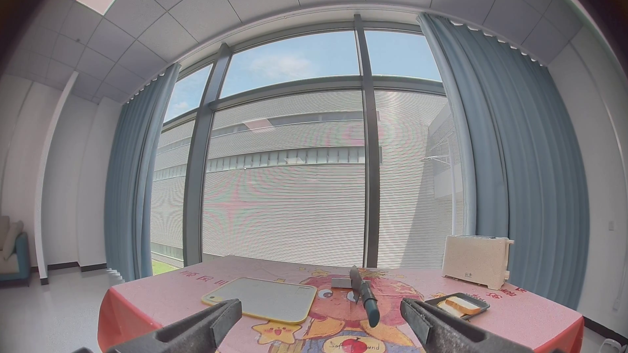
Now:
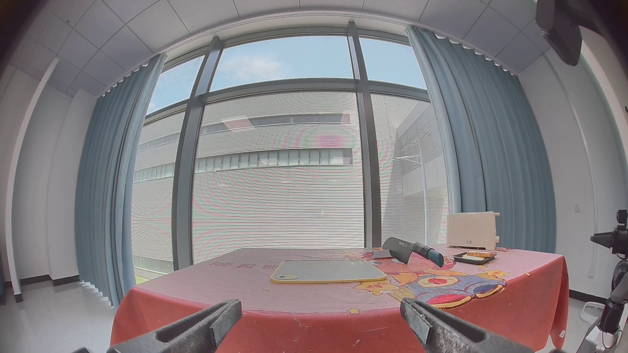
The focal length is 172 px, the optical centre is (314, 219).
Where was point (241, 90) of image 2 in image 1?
[247, 94]
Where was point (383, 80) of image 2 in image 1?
[396, 75]
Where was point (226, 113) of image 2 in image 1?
[234, 117]
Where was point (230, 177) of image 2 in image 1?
[235, 181]
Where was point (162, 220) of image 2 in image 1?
[178, 217]
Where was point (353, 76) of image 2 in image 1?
[359, 72]
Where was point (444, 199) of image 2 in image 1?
[460, 211]
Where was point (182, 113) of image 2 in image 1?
[195, 118]
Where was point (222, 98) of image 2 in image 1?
[230, 104]
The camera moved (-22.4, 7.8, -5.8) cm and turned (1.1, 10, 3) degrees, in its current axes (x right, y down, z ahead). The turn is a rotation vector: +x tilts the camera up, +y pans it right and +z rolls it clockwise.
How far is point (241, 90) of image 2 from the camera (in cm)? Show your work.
Match in image 1: (247, 94)
Lens distortion: too large to triangulate
Estimated depth ≈ 118.5 cm
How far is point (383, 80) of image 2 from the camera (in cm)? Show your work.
Match in image 1: (396, 75)
Lens distortion: too large to triangulate
Estimated depth ≈ 116.2 cm
